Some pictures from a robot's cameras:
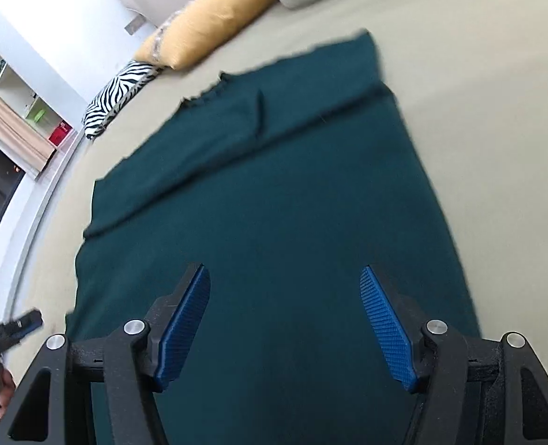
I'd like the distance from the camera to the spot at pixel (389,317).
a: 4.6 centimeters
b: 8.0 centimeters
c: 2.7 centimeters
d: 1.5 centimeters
b
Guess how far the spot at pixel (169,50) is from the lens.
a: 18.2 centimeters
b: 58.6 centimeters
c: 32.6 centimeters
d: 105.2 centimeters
b
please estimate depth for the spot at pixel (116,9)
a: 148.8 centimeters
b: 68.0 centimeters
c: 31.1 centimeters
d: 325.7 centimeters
a
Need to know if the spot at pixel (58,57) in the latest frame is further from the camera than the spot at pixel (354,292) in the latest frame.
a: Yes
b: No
a
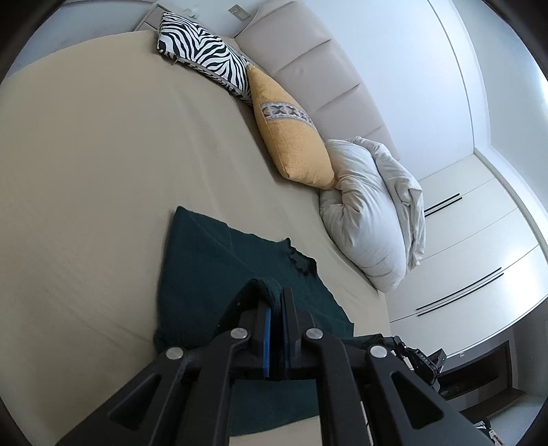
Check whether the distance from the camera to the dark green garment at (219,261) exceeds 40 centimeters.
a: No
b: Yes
a
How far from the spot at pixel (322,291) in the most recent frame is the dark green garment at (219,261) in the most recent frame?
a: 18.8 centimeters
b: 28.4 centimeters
b
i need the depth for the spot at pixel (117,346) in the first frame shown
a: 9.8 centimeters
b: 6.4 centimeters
b
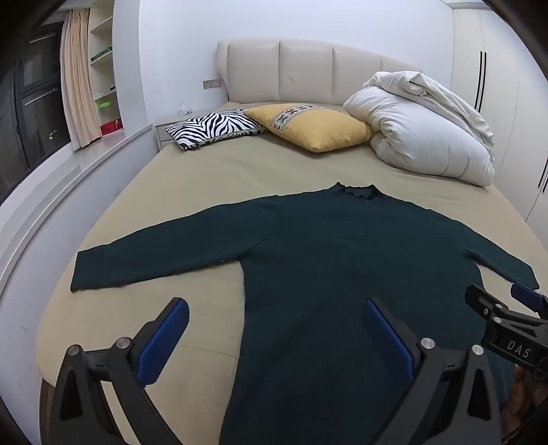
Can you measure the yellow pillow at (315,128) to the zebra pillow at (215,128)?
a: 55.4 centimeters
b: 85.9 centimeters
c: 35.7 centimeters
c
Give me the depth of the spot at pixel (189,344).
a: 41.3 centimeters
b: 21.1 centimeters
b
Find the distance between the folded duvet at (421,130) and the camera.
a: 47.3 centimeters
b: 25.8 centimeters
a
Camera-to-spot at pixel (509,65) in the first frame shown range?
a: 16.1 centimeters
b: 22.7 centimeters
a
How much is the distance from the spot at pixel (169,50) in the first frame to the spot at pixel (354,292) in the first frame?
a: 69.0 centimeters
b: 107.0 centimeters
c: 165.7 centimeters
a
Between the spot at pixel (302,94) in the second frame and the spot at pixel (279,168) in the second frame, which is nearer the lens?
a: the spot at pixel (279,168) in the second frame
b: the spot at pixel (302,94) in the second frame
a
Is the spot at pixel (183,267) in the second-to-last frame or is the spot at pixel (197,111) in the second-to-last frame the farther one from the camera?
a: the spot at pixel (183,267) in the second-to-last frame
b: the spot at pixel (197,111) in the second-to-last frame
b
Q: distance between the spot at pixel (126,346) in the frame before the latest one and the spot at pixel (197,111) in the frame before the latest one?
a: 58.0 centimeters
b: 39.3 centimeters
b
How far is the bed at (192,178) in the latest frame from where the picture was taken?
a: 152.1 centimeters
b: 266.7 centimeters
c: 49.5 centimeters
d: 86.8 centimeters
c
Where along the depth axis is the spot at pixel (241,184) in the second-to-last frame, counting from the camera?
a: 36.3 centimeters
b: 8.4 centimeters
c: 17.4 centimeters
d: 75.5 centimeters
a
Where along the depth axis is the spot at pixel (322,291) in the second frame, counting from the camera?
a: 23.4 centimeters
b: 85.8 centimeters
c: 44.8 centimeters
c
